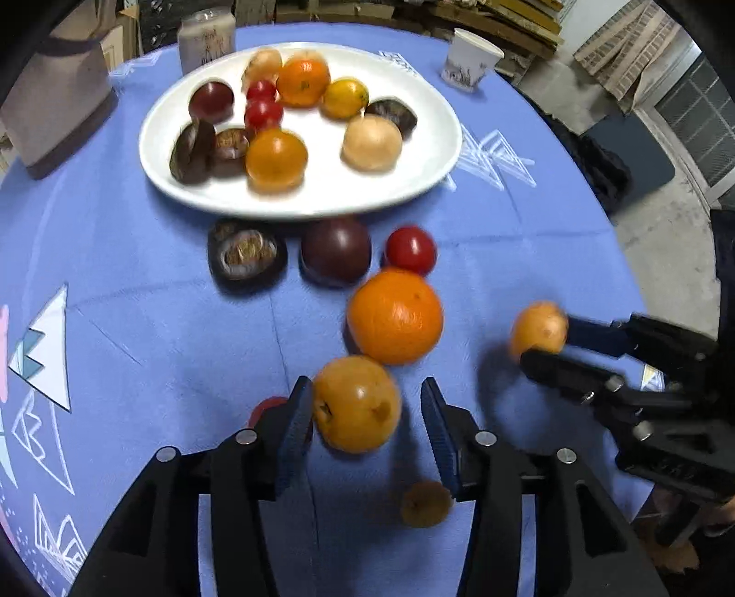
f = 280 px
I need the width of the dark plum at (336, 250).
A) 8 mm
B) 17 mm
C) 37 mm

C) 37 mm

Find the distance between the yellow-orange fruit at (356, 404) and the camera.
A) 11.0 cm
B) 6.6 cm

A) 11.0 cm

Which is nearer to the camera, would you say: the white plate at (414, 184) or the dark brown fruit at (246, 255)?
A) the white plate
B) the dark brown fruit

B) the dark brown fruit

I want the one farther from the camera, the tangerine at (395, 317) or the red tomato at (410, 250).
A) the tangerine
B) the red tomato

B) the red tomato

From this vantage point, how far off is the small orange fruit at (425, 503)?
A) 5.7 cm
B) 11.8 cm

B) 11.8 cm

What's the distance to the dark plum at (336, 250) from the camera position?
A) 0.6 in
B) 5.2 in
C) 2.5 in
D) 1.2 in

B) 5.2 in

